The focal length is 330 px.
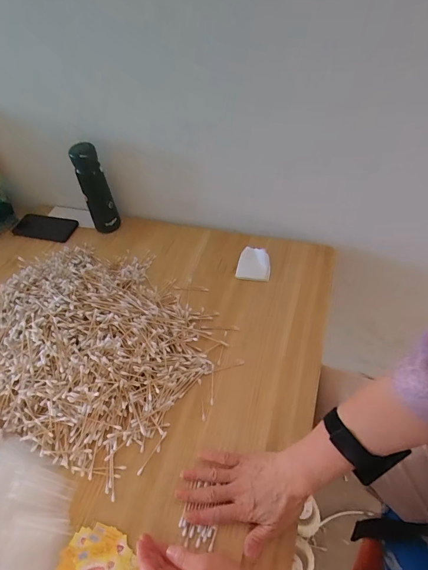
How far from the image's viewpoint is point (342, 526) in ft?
2.411

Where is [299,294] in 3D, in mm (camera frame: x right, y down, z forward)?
(138, 19, 557)

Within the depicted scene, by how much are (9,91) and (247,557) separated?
888 mm

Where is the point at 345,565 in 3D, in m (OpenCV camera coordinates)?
(0.291, 0.621, 0.688)

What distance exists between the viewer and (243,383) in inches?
20.17

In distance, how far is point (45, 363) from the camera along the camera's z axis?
0.474 m

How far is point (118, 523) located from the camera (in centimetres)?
38.4

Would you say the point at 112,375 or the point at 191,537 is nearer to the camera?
the point at 191,537

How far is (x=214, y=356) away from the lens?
1.760ft

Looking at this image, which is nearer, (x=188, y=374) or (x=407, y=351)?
(x=188, y=374)

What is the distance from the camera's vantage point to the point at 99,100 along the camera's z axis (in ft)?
2.106

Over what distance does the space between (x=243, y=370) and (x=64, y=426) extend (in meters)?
0.288

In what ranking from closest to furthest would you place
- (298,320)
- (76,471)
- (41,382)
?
(76,471) < (41,382) < (298,320)

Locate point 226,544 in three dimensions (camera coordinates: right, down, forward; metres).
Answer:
(0.016, 0.321, 0.374)

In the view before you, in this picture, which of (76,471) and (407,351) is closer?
(76,471)

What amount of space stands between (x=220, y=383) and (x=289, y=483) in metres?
0.181

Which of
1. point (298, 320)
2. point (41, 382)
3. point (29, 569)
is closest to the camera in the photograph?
point (29, 569)

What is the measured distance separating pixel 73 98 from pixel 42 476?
0.663m

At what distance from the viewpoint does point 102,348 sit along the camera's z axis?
496mm

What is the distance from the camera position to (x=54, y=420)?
1.468 feet

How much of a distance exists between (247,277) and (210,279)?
70 millimetres

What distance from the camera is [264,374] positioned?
1.697 feet
